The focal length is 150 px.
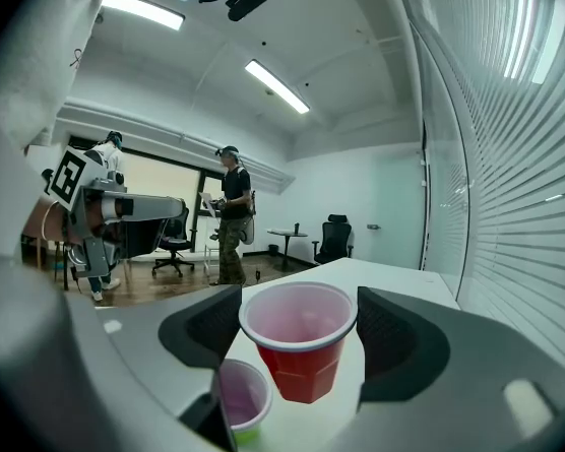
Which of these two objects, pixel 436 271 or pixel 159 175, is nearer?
pixel 436 271

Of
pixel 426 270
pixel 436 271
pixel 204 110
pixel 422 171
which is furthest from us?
pixel 204 110

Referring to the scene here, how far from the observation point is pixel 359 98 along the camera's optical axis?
226.7 centimetres

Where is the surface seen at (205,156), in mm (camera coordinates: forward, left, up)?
(2708, 1520, 1312)

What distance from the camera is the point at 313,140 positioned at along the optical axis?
3.510 metres

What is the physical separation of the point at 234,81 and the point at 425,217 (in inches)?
164.79

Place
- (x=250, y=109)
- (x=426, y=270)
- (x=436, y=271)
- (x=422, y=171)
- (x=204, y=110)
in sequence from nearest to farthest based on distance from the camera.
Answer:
(x=436, y=271)
(x=426, y=270)
(x=422, y=171)
(x=204, y=110)
(x=250, y=109)

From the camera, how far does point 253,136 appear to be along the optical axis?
3293 millimetres

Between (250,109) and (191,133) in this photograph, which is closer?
(191,133)

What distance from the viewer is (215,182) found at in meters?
3.329

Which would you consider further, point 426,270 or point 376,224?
point 376,224

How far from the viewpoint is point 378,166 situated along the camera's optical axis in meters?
2.374

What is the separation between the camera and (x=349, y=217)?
277.1 cm

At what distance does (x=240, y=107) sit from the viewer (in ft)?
9.511

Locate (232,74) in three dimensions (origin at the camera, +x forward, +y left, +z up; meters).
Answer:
(2.047, 1.013, 2.745)

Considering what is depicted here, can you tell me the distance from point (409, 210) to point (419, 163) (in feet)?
2.766

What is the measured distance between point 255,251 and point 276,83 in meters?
3.622

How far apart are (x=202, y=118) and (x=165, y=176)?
4.455 feet

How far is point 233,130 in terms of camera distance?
9.701 feet

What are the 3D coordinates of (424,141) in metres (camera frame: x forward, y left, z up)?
(1.583, -2.154, 1.268)

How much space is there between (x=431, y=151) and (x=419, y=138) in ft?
4.985

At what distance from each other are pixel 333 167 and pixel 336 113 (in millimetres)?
1325

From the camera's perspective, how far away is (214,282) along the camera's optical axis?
2.191 m
